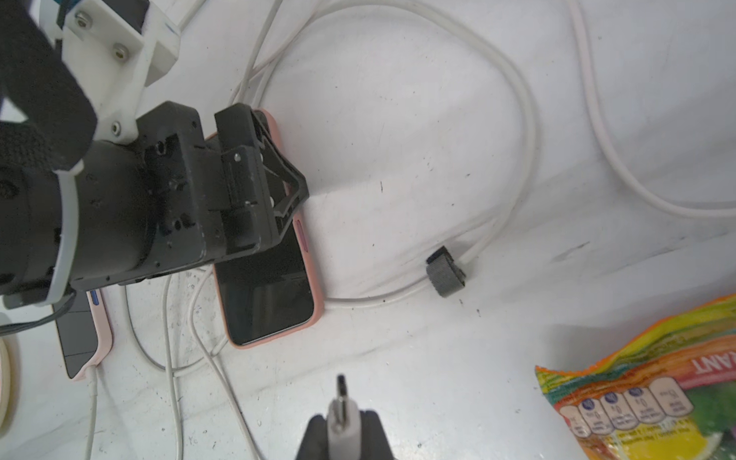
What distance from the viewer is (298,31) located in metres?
0.24

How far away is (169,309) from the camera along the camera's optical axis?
0.28 m

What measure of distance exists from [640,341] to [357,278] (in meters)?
0.14

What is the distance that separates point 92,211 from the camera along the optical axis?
0.12m

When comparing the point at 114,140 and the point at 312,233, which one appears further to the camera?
the point at 312,233

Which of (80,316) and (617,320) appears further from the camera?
(80,316)

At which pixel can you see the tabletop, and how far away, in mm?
[449, 380], 183 mm

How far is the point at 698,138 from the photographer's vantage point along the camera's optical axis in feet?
0.50

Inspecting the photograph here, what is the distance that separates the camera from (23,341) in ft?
1.28

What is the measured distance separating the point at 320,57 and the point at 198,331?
219 millimetres

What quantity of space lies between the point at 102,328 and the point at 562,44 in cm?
42.4

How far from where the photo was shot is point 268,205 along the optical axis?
0.16 metres

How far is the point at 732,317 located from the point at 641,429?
5.2 centimetres

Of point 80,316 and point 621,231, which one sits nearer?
point 621,231

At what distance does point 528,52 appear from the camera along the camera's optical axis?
0.603 ft

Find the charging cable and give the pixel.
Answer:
[521, 94]

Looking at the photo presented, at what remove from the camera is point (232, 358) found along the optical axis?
24.7 centimetres

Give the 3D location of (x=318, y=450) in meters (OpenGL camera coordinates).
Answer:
(-0.012, -0.048, -0.076)

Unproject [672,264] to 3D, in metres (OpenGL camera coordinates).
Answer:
(0.129, -0.014, -0.153)

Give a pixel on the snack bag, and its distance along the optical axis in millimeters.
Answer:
(707, 406), 125 millimeters

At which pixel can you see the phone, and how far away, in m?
[265,292], 0.221 m
